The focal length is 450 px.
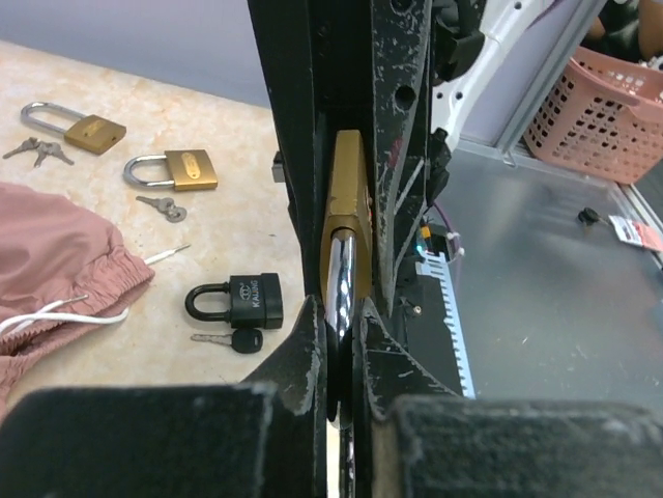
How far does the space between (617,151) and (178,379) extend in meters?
0.826

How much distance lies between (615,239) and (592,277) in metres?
0.141

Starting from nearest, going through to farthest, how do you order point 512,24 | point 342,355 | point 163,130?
point 342,355, point 512,24, point 163,130

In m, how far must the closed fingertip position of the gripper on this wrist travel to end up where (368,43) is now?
0.104

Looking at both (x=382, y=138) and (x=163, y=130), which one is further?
(x=163, y=130)

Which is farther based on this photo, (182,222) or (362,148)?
(182,222)

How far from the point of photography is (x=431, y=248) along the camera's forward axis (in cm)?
57.5

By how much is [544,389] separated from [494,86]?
0.521 metres

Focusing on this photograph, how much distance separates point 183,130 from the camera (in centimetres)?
61.8

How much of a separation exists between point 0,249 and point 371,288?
0.355 meters

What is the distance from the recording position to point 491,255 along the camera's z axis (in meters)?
0.596

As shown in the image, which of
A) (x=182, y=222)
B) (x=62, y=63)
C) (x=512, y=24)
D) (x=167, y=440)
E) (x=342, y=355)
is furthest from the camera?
(x=62, y=63)

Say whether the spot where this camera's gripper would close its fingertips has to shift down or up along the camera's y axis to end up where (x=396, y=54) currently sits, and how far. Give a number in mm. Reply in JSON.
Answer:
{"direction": "up", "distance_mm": 90}

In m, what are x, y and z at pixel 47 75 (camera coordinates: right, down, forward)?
(-0.395, -0.241, 0.626)

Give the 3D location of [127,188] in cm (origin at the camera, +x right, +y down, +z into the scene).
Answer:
(-23.2, -6.9, 51.4)

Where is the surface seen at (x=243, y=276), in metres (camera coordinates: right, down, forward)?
(-0.085, 0.027, 0.438)

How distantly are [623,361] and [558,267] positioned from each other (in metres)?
0.149

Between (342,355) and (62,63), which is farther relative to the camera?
(62,63)

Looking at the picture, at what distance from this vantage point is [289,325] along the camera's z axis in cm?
44.3

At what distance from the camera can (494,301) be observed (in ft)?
1.757

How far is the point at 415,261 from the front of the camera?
54.4 cm

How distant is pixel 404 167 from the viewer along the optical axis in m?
0.190

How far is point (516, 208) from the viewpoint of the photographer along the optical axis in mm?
697

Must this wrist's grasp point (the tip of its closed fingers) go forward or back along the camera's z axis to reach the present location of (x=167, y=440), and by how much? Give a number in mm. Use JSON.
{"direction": "back", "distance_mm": 115}

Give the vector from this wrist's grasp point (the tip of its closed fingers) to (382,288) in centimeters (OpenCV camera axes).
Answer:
(1.5, -0.5, 1.2)

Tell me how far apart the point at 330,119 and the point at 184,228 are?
1.127 ft

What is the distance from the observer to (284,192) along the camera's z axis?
1.913 ft
